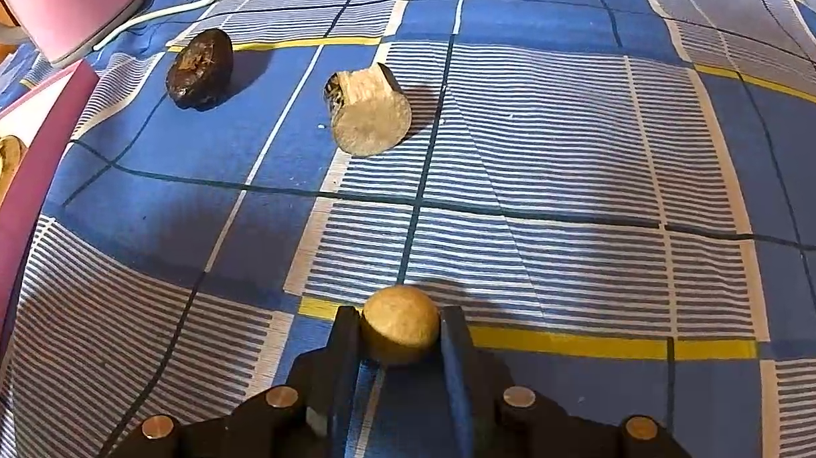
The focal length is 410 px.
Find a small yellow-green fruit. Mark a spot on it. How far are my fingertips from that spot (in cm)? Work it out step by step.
Where the fingertips would meet: pixel (402, 321), depth ≈ 12.9 cm
Small yellow-green fruit: pixel (401, 325), depth ≈ 10.7 cm
Forward = object depth - fingertip depth = 10.7 - 12.9 = -2.2 cm
Right of the fingertips ≈ 0.0 cm
Down from the fingertips ≈ -0.5 cm
Straight-line distance = sqrt(forward^2 + right^2 + down^2) = sqrt((-2.2)^2 + 0.0^2 + (-0.5)^2) = 2.3 cm
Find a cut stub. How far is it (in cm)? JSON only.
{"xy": [368, 105], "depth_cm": 15.1}
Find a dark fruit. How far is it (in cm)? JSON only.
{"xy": [201, 72], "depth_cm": 19.2}
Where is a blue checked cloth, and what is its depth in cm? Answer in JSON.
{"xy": [666, 196], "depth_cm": 13.5}
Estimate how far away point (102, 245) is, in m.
0.16
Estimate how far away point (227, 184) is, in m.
0.17
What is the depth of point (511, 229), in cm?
13.9
